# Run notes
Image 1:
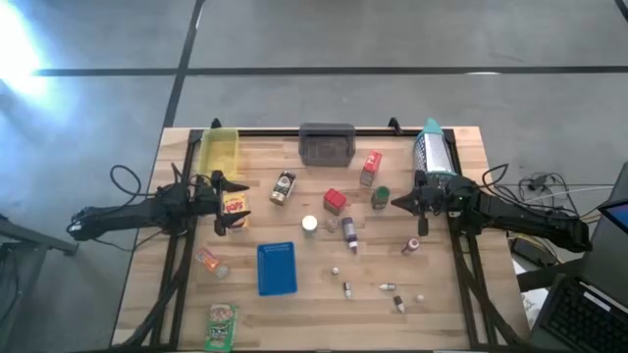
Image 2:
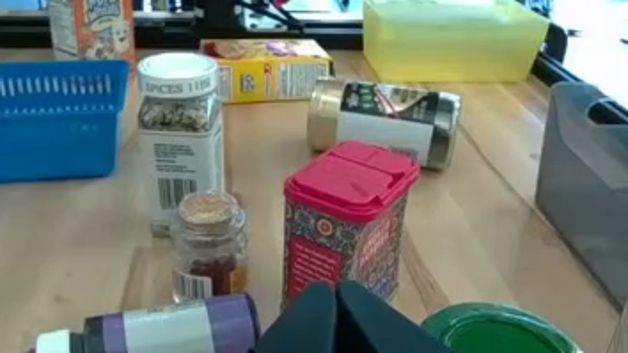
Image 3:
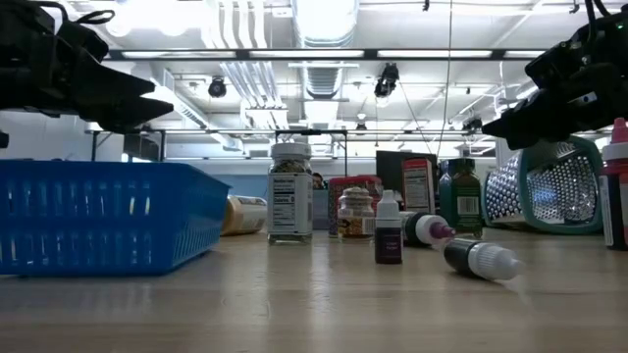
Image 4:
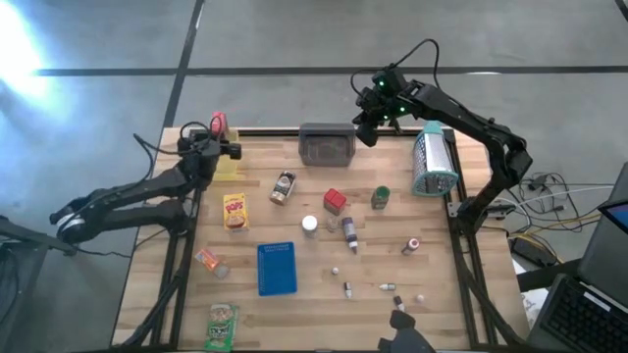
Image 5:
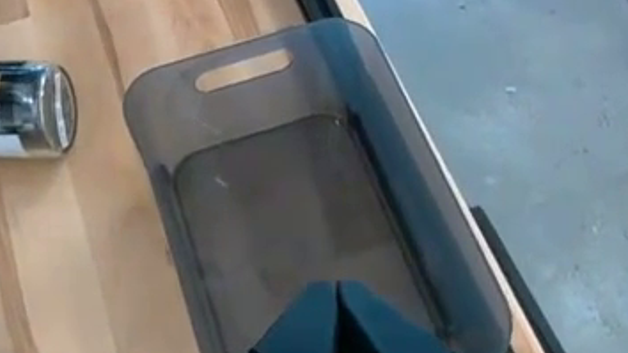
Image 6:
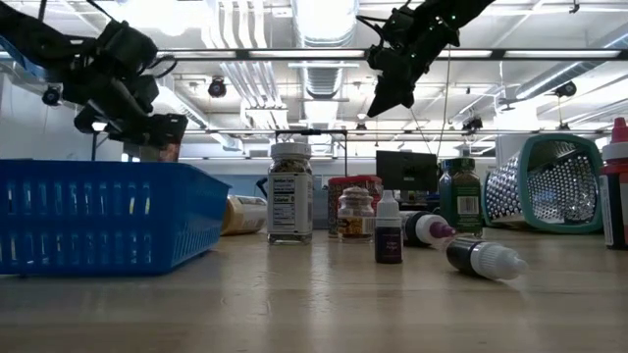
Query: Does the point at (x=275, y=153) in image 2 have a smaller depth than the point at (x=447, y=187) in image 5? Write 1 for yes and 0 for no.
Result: 0
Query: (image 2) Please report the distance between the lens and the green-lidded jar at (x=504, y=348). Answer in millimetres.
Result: Approximately 146 mm
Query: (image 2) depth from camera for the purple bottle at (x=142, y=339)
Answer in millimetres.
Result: Approximately 242 mm
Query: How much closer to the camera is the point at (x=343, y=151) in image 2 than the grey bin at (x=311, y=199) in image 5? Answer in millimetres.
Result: 64 mm
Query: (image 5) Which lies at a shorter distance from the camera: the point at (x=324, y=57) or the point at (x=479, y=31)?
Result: The point at (x=324, y=57)
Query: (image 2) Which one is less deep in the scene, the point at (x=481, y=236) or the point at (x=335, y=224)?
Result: The point at (x=335, y=224)
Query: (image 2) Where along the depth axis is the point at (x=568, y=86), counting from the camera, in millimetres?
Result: Approximately 401 mm
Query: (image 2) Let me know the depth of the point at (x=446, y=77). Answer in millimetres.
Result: Approximately 645 mm
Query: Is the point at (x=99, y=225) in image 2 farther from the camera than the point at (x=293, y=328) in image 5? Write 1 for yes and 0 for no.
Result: 1
